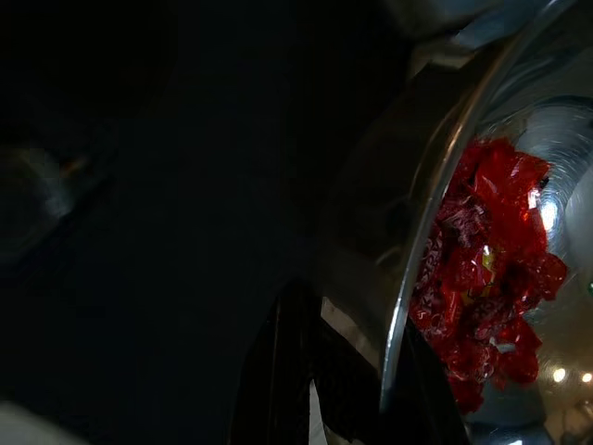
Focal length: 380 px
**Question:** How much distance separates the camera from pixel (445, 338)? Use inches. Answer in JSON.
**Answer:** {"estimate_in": 5.5}

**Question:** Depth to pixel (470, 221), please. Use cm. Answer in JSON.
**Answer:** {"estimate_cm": 13.7}

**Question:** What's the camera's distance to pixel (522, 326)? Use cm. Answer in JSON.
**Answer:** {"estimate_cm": 15.4}

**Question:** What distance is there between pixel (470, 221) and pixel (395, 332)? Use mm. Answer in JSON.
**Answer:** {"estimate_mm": 88}

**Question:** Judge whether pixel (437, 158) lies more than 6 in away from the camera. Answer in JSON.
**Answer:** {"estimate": false}

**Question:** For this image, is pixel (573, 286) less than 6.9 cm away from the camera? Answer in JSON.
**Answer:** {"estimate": false}

